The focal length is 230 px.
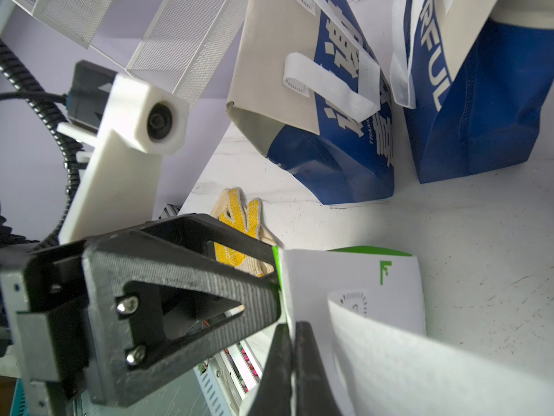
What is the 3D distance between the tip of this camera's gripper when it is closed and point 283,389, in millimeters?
32

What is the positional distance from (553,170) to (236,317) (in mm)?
357

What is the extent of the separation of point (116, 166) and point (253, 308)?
10.1 cm

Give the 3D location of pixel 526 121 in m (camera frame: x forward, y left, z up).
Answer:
(0.186, -0.216, 0.070)

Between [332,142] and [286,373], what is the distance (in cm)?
18.3

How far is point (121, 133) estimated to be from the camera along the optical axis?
120mm

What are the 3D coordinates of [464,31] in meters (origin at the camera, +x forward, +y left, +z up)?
(0.128, -0.111, 0.097)

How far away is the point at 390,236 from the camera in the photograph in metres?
0.32

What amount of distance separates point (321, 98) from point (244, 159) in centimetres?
34.8

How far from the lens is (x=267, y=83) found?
0.618 ft

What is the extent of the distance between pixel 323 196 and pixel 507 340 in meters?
0.26

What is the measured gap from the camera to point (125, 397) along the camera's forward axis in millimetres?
104

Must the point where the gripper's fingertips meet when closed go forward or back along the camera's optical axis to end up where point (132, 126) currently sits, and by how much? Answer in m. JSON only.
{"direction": "forward", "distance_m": 0.022}

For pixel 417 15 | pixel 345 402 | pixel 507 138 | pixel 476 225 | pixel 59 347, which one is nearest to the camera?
pixel 345 402

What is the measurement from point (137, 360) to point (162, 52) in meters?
0.55

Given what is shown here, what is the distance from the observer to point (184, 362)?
10.6 centimetres

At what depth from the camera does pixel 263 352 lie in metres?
0.39

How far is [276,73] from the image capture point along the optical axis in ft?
0.65

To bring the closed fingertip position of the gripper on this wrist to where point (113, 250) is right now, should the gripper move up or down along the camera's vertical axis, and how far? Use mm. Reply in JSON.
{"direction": "up", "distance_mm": 32}

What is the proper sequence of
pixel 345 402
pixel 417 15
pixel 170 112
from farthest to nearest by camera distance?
pixel 417 15
pixel 170 112
pixel 345 402

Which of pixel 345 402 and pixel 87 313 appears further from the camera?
pixel 87 313

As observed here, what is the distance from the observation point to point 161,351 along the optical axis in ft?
0.37

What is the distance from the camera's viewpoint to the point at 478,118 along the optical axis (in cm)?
20.4

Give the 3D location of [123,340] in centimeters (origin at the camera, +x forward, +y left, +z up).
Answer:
(10.3, 6.4, -5.2)

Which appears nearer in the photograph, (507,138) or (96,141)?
(96,141)

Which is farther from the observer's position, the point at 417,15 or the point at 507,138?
the point at 507,138

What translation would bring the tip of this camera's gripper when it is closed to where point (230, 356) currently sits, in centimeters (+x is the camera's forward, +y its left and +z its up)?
(33.3, 8.8, -19.9)
